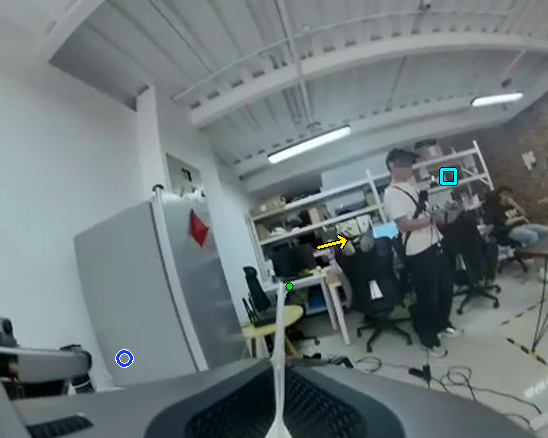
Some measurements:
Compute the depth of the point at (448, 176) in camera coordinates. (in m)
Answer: about 2.89 m
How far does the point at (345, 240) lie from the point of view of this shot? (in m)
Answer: about 1.66 m
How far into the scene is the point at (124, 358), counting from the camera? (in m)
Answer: about 0.68 m
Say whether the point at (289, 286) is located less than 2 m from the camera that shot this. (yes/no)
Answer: no
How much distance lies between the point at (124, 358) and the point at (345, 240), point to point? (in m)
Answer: about 1.62 m
